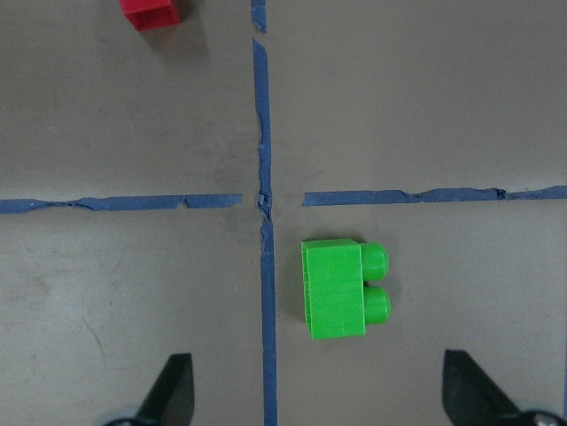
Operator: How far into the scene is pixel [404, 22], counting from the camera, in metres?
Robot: 0.296
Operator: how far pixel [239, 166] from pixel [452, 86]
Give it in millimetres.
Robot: 166
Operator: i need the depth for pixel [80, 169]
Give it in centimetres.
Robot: 29.3
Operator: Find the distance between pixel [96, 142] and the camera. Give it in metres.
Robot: 0.292
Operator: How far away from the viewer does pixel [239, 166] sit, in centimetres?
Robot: 29.9
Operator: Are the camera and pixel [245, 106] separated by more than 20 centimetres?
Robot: Yes.
